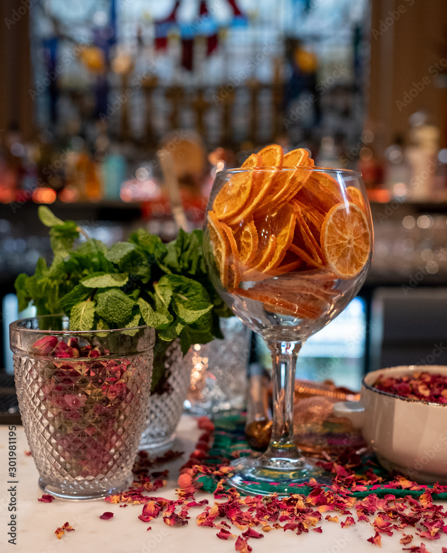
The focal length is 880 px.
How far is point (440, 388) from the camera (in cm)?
59.0
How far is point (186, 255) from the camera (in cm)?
60.4
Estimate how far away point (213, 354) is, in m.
0.725
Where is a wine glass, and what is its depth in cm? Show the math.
Location: (286, 281)
Edge pixels: (269, 491), (292, 168)
Apparent span = √((292 - 269)² + (491 - 168)²) = 324 px
Actual span ≈ 20.3 cm
Depth = focal length × actual span / apparent span = 880 × 20.3 / 324 = 55.1 cm
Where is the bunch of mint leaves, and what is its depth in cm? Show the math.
Location: (127, 287)
Edge pixels: (18, 275), (232, 313)
Apparent span = √((232 - 18)² + (313 - 275)²) = 217 px
Actual span ≈ 14.6 cm
Depth = focal length × actual span / apparent span = 880 × 14.6 / 217 = 59.2 cm
